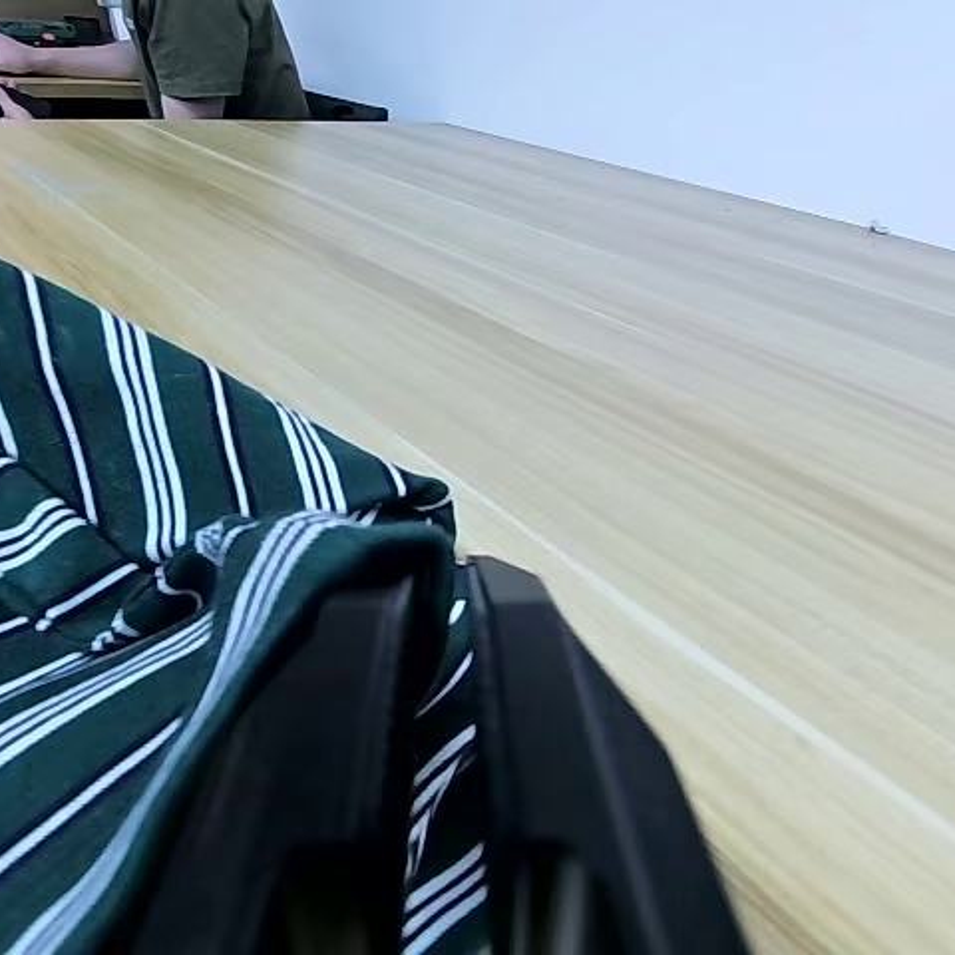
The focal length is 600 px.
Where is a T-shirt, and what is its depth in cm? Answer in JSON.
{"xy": [199, 48], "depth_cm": 86.4}
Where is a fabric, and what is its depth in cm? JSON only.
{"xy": [72, 528], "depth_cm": 16.0}
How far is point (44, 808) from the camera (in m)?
0.114
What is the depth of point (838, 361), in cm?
36.0
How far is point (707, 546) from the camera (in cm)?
21.2
